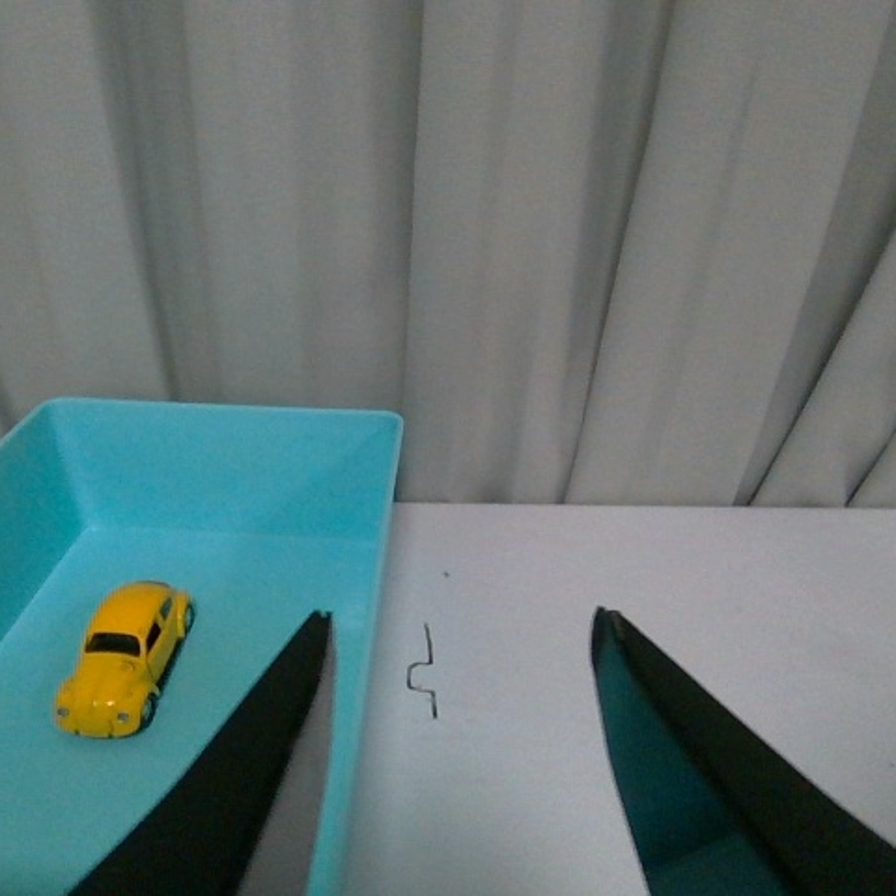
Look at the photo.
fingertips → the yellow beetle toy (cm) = 32.6
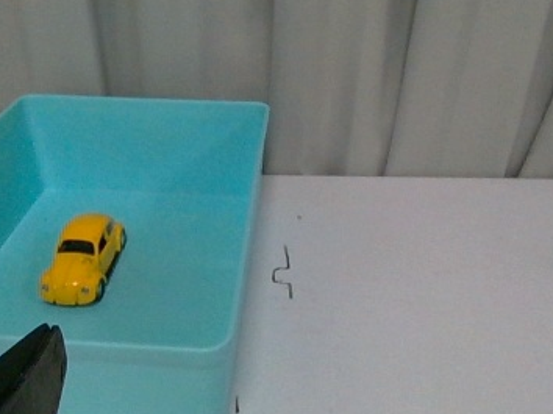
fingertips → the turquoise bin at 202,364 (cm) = 22.4
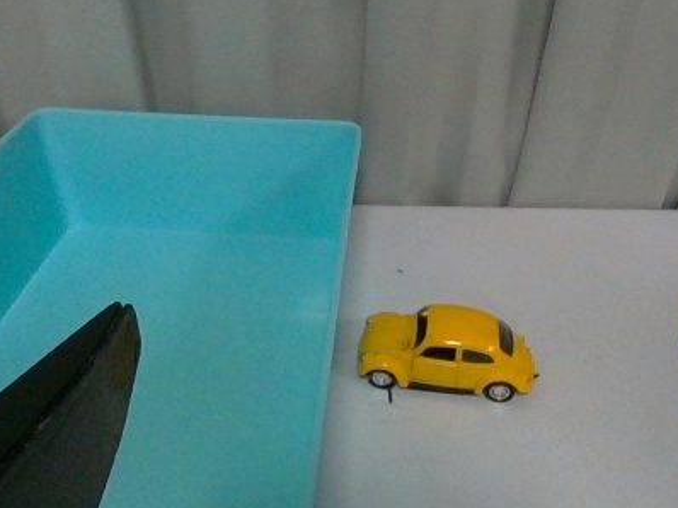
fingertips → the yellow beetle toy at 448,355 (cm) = 31.3
